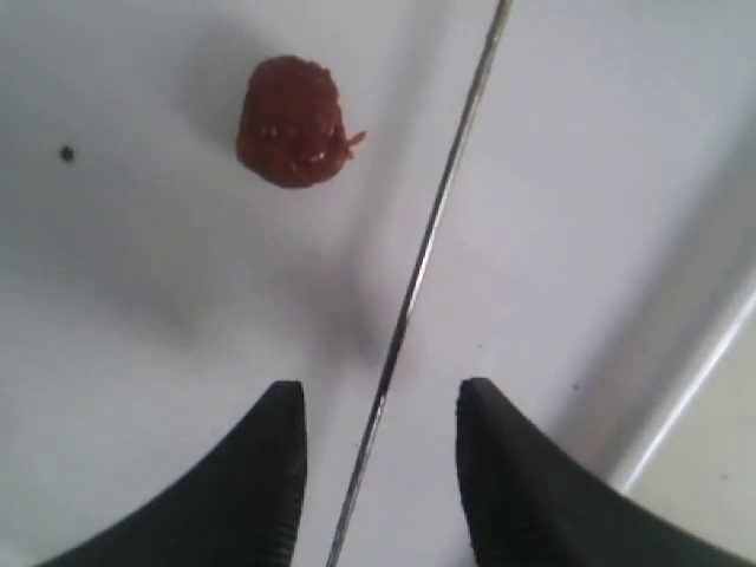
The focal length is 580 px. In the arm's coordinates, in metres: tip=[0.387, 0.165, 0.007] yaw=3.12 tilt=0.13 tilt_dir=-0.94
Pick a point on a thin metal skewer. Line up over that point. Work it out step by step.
Thin metal skewer: pixel (369, 443)
Where the gripper would land: (387, 384)
Error right in the picture ~ -0.004 m
Error up in the picture ~ -0.015 m
Picture right, in the arm's axes = (cos(yaw), sin(yaw)) = (cos(3.12), sin(3.12)) = (-1.000, 0.022)
Picture up, in the arm's axes = (-sin(yaw), cos(yaw)) = (-0.022, -1.000)
Move = error right * picture right + error up * picture up = -0.004 * (-1.000, 0.022) + (-0.015) * (-0.022, -1.000) = (0.004, 0.015) m
Target = tip + move = (0.387, 0.165) + (0.004, 0.015) = (0.391, 0.180) m
Length of the move = sqrt(0.004**2 + 0.015**2) = 0.016 m
Lined up already (within 0.02 m)? 0.016 < 0.02, so yes
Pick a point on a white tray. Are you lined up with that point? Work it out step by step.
White tray: pixel (171, 284)
Where the gripper would land: (387, 384)
Error right in the picture ~ -0.051 m
Error up in the picture ~ 0.022 m
Picture right, in the arm's axes = (cos(yaw), sin(yaw)) = (cos(3.12), sin(3.12)) = (-1.000, 0.022)
Picture up, in the arm's axes = (-sin(yaw), cos(yaw)) = (-0.022, -1.000)
Move = error right * picture right + error up * picture up = -0.051 * (-1.000, 0.022) + 0.022 * (-0.022, -1.000) = (0.051, -0.023) m
Target = tip + move = (0.387, 0.165) + (0.051, -0.023) = (0.438, 0.142) m
Length of the move = sqrt(0.051**2 + (-0.023)**2) = 0.056 m
Lined up (within 0.02 m)? 0.056 >= 0.02, so no
